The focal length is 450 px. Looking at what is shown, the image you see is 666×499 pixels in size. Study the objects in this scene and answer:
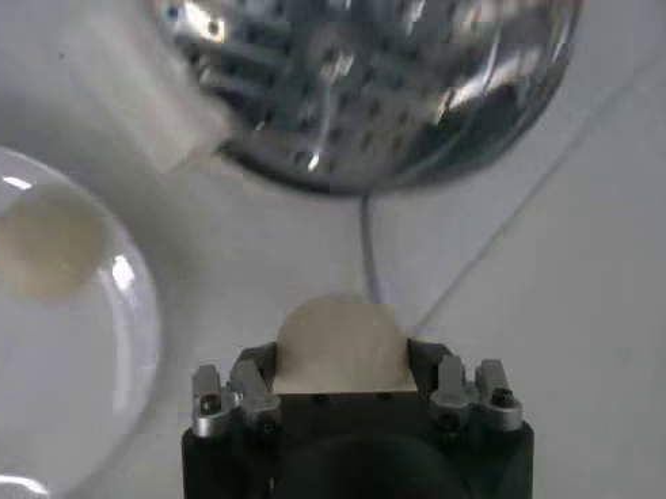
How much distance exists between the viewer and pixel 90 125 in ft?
1.255

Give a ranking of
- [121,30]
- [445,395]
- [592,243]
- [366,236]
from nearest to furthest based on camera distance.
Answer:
[445,395] → [121,30] → [366,236] → [592,243]

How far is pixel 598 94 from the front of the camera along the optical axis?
0.604 metres

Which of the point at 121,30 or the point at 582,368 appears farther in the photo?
the point at 582,368

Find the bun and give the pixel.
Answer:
[341,343]

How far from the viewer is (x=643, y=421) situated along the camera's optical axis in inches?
26.54

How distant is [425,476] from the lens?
11.8 centimetres

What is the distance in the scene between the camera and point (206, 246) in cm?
42.8

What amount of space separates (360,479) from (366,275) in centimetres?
37.1

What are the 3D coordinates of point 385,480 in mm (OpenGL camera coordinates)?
(14, -61, -117)

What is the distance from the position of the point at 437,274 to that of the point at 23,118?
0.432 m

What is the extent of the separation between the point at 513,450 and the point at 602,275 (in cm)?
57.0

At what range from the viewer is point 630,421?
0.663 meters

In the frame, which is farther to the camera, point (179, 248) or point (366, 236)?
point (366, 236)

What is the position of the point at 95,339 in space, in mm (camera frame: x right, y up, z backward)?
(-210, -79, -390)

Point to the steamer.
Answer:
(370,68)

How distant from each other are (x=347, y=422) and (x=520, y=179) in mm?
499

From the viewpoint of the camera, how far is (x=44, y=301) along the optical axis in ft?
1.232

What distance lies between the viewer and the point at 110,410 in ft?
1.295
